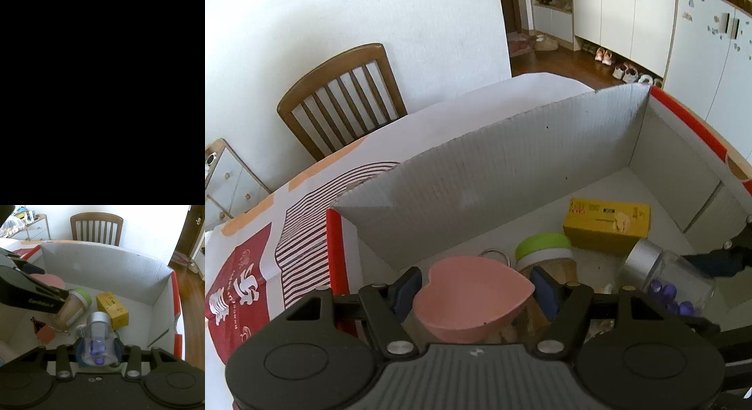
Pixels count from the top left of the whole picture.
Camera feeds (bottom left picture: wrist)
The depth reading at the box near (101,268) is 226mm.
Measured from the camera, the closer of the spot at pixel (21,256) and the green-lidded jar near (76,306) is the green-lidded jar near (76,306).
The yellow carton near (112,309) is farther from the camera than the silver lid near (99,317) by 48mm.
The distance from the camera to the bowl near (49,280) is 199mm.
